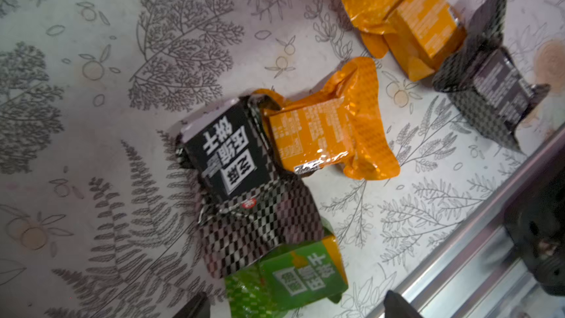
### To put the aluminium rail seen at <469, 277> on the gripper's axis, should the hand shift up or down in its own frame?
Shift down.

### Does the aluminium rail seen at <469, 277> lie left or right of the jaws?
I'm going with right.

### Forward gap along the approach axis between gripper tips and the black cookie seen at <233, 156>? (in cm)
Close to 3 cm.

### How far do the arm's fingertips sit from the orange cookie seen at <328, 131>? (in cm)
It's 7 cm.

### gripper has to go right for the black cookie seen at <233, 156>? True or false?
false

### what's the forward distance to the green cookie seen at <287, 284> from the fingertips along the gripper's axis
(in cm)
About 1 cm, forward only.

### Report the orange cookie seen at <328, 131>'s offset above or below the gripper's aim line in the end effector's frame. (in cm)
The gripper should go 6 cm up.

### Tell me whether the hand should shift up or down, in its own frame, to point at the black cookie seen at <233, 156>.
Move the gripper up.

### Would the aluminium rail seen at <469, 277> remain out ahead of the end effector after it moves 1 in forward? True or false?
true

